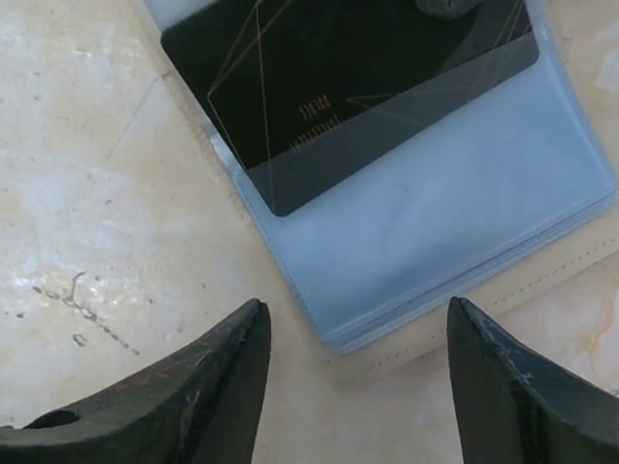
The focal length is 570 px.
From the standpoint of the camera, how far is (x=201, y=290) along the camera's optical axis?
16.2 centimetres

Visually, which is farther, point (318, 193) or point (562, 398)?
point (318, 193)

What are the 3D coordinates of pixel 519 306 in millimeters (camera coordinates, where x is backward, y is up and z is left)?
(-171, -24, -66)

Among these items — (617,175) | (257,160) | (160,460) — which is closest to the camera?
(160,460)

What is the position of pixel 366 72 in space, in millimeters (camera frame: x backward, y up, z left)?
(-141, 40, -15)

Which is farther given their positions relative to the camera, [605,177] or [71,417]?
[605,177]

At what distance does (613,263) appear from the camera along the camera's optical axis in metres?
0.17

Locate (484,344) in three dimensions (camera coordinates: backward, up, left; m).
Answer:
(-0.105, -0.022, -0.034)

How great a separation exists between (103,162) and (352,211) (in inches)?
2.60

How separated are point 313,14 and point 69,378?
11.8 cm

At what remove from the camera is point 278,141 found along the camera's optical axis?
14.4 centimetres

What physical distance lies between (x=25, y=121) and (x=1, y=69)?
1.3 cm

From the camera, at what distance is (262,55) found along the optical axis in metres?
0.14

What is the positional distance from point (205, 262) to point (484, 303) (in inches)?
3.32

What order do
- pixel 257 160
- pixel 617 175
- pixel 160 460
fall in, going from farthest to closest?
1. pixel 617 175
2. pixel 257 160
3. pixel 160 460

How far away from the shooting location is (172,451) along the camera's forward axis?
0.245ft

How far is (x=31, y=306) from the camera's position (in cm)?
15.9

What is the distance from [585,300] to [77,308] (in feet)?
0.50

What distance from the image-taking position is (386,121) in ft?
0.48

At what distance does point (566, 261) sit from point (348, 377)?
77 mm

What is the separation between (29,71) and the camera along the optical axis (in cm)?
14.7

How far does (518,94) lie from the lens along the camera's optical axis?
0.15 meters

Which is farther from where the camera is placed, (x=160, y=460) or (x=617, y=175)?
(x=617, y=175)
